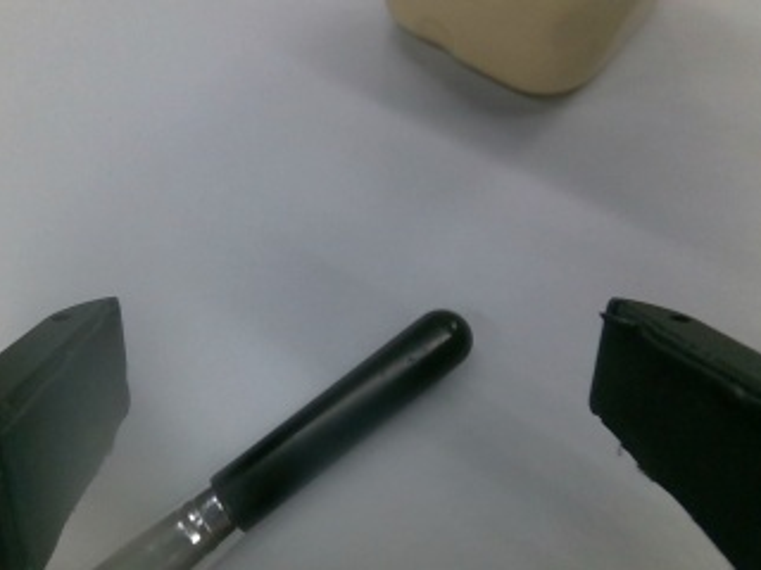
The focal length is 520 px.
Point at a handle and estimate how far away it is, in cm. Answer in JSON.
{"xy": [343, 416], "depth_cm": 13.4}
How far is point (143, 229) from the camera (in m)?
0.177
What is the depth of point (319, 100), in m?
0.187
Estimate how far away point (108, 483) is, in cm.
14.8
